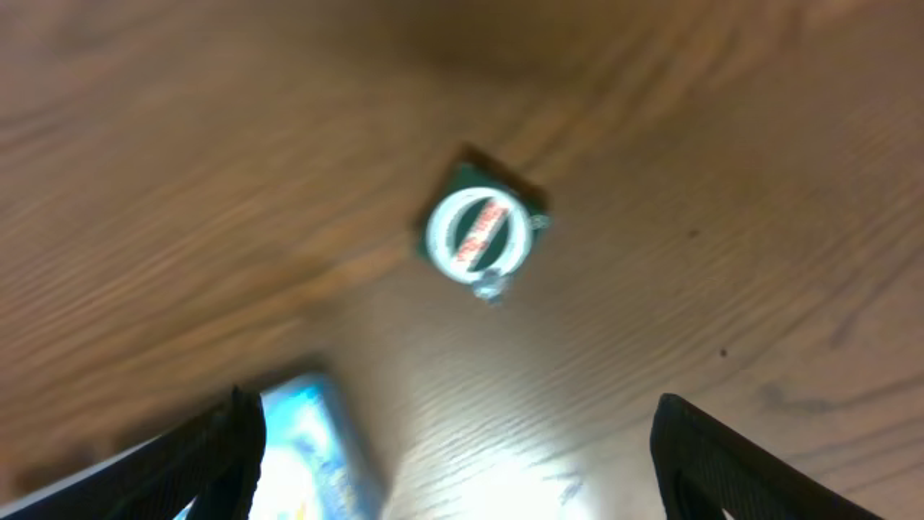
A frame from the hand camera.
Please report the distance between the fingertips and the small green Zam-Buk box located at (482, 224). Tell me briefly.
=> It's 19.0 centimeters.
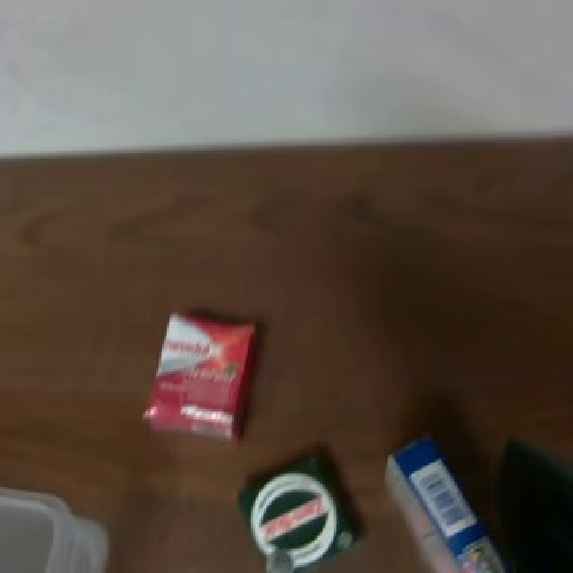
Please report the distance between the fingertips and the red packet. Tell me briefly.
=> It's 29.7 centimeters.
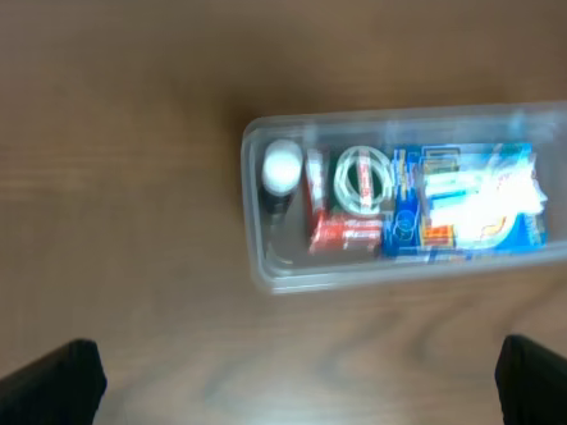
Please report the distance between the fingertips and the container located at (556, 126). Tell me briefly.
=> It's 40.5 centimeters.
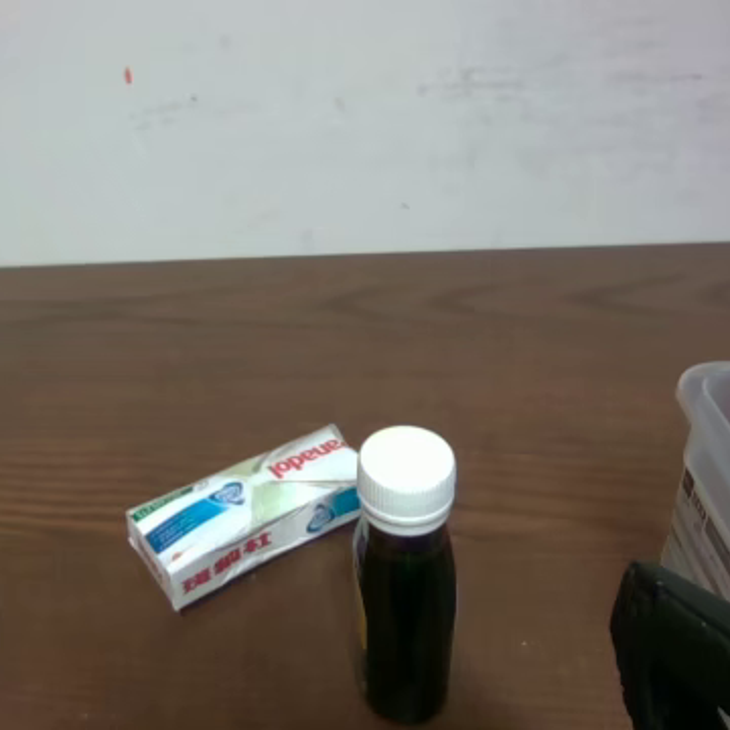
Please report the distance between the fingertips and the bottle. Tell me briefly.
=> It's 11.7 centimeters.
